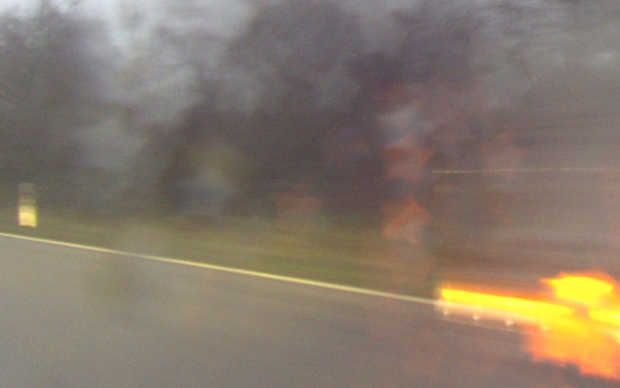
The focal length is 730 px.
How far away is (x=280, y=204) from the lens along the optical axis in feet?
54.4

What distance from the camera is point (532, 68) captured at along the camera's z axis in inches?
560

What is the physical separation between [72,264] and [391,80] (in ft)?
29.9

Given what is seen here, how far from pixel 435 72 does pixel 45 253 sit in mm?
8141

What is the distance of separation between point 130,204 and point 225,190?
321 centimetres

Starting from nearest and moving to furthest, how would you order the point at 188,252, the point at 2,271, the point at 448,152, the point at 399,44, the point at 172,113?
the point at 2,271
the point at 188,252
the point at 399,44
the point at 448,152
the point at 172,113

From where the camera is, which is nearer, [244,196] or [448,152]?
[448,152]

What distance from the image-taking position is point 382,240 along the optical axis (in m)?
12.5

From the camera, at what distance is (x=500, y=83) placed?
13.5 m

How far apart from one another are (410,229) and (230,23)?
8.65 metres

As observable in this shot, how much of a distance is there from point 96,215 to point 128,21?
6538 mm

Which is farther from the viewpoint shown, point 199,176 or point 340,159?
point 199,176

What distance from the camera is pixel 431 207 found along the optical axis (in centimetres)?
1320

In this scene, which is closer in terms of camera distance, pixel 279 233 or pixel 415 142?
pixel 279 233

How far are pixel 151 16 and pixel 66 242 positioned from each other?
10.5 metres

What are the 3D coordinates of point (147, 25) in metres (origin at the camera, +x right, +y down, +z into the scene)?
(-5.05, -5.25, 24.46)

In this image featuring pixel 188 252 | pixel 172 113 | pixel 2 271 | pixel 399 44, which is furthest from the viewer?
pixel 172 113

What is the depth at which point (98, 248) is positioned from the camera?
14.3 m

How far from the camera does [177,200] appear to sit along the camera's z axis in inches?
769

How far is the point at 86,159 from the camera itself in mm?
26725

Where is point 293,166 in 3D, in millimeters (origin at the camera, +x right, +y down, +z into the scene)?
(-361, -672, 18632)

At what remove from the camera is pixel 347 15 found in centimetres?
1719

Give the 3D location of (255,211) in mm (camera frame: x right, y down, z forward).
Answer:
(-1145, 366, 16633)
